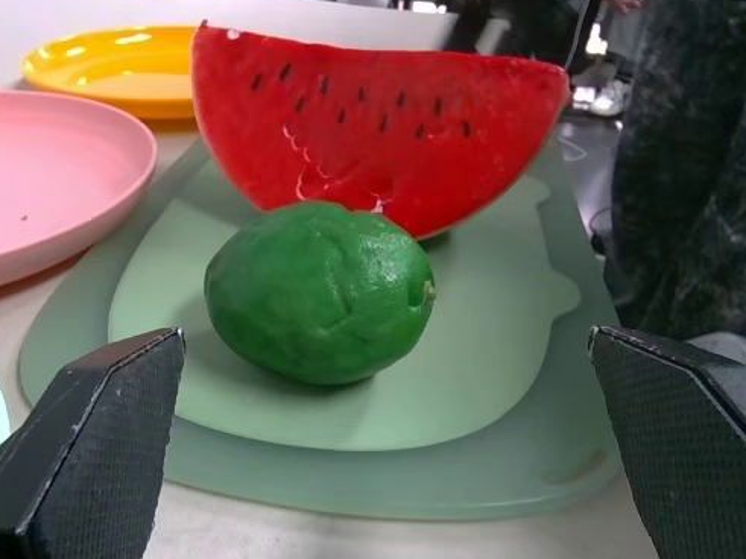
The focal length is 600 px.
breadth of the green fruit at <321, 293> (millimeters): 62
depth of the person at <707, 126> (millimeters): 857
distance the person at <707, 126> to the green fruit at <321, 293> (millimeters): 922
